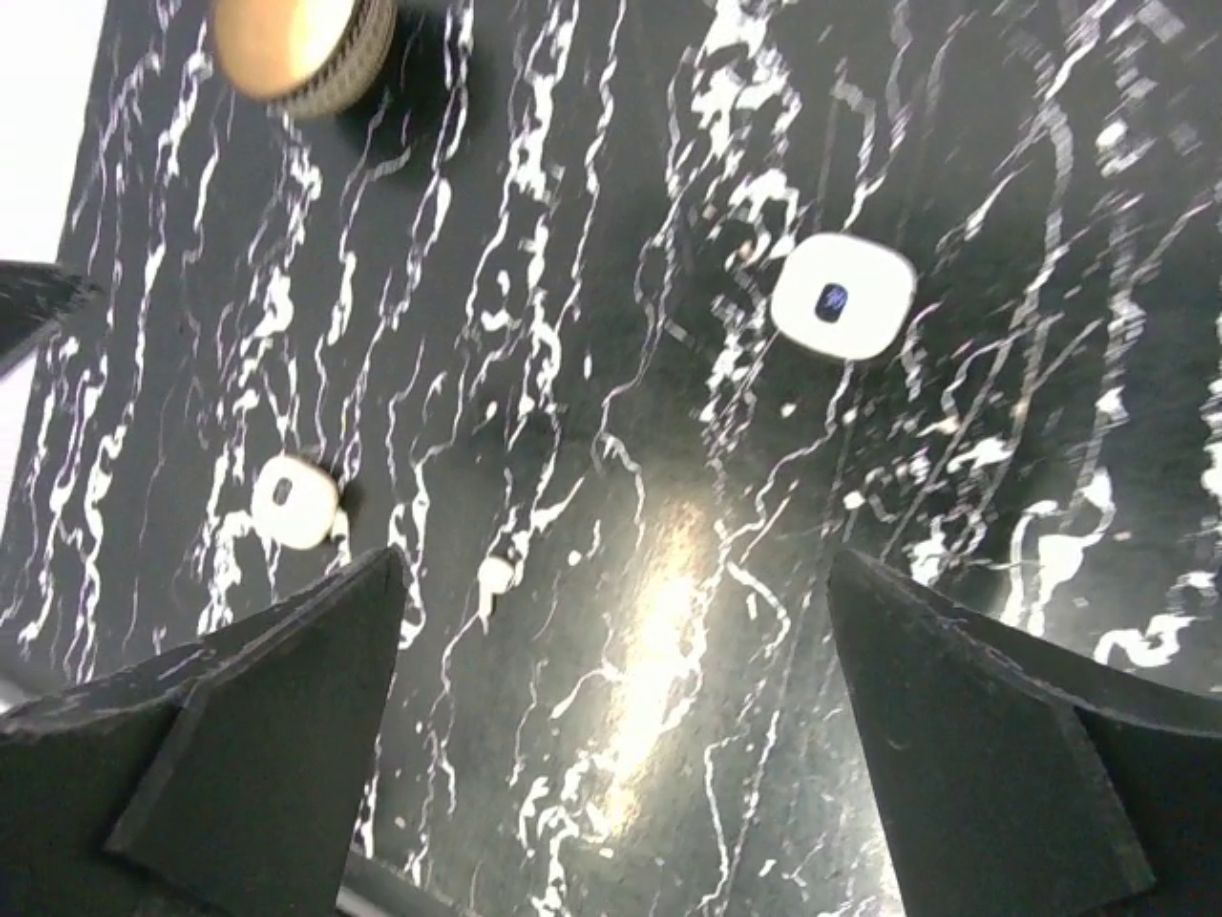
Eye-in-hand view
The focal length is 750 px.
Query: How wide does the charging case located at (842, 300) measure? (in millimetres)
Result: 53 mm
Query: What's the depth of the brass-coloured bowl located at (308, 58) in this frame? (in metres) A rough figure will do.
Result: 0.39 m
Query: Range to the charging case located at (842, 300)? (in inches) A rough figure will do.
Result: 12 in
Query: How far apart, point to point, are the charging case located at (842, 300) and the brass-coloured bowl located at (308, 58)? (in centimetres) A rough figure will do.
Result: 30 cm
